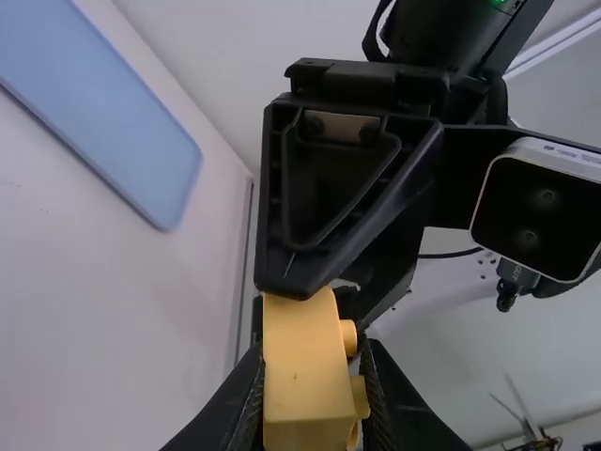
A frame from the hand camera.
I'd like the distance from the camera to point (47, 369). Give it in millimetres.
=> Looks like 299 millimetres.
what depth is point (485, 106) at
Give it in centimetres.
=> I'd estimate 21.8 centimetres.
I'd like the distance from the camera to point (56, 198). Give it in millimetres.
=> I'd estimate 385 millimetres.
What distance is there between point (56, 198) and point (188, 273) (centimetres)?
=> About 19.5 centimetres apart.
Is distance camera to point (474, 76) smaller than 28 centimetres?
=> yes
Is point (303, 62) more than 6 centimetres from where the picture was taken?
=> yes
